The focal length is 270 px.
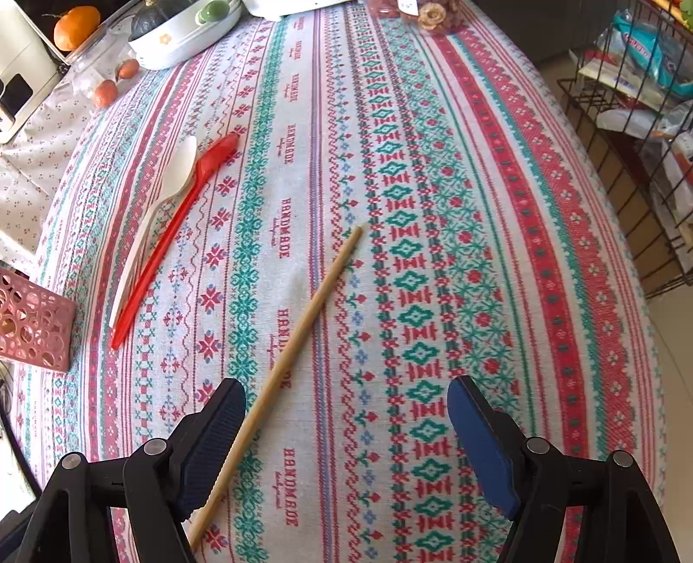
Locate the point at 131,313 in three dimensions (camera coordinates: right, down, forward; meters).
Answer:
(-0.158, 0.016, 0.195)

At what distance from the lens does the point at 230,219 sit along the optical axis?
198 mm

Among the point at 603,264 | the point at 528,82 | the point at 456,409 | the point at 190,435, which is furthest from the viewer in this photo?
the point at 528,82

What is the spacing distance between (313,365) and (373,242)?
0.071 m

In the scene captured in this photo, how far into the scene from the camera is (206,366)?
0.168 meters

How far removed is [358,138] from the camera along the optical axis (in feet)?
0.645

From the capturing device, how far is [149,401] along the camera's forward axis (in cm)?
17.0

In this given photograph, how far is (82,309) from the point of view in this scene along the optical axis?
0.216 metres

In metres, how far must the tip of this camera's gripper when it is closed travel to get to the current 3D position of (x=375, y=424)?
0.028

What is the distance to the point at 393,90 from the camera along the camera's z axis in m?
0.206

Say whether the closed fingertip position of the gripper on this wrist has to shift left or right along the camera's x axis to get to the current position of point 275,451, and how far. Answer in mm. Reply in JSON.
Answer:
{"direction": "left", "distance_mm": 37}

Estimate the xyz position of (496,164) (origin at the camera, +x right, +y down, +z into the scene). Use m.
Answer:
(0.088, -0.075, 0.165)

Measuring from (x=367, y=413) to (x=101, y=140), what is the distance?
1.533 feet

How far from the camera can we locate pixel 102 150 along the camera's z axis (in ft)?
0.962

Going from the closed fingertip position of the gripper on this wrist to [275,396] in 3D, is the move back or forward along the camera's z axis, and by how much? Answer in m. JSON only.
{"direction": "forward", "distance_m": 0.024}

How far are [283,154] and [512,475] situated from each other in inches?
8.65

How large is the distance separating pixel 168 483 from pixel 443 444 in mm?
110

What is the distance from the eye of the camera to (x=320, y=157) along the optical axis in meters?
0.198

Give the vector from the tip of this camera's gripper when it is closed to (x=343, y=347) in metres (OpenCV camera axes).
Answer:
(-0.003, -0.009, 0.025)

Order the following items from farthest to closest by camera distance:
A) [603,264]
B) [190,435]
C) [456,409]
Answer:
[603,264] → [456,409] → [190,435]

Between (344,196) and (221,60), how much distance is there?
0.285 meters

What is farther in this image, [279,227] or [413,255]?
[279,227]

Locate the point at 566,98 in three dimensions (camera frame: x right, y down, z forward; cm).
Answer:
(29.4, -25.9, 29.6)

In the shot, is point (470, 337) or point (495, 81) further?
point (495, 81)

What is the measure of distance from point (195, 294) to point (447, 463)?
0.560ft

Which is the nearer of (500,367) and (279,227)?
(500,367)

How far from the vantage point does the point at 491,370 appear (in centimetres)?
13.1
